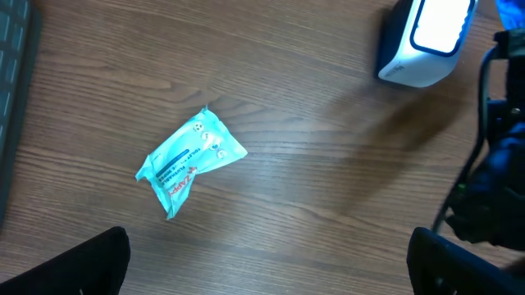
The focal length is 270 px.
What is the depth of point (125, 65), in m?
0.347
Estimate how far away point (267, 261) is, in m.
0.356
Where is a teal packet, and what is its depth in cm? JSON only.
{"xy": [191, 161], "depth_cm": 32.7}
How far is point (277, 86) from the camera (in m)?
0.379
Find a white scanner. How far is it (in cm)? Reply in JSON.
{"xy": [423, 40], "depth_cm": 34.5}
